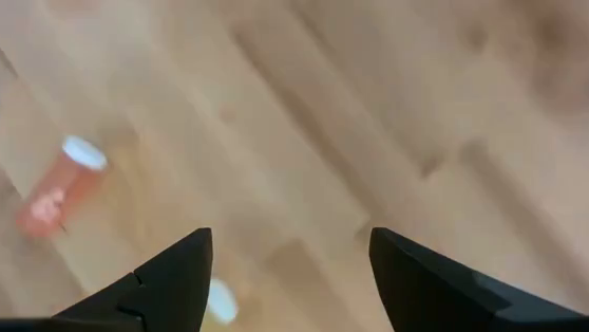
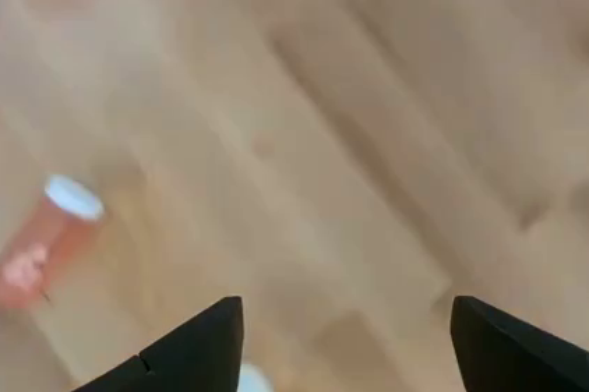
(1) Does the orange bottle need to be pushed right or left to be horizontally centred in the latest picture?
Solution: Right.
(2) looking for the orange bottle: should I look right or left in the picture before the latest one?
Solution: Left.
